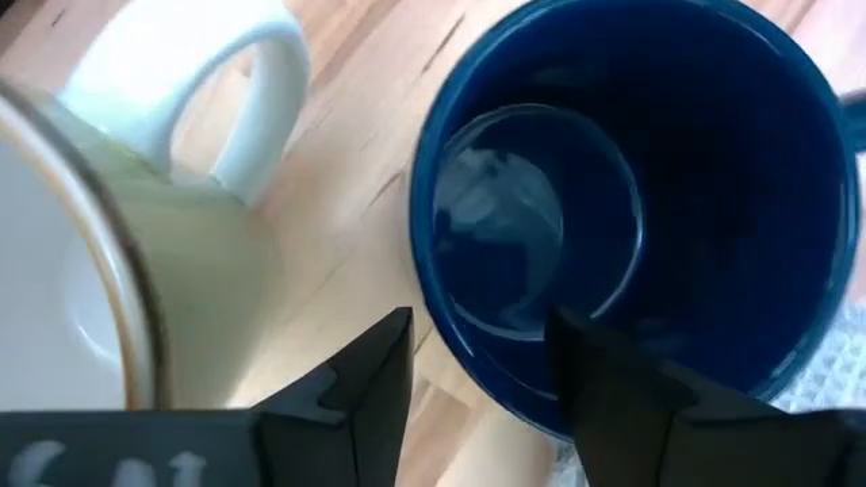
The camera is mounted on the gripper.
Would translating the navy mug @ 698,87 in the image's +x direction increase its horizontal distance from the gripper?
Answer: yes
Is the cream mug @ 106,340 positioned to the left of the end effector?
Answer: yes
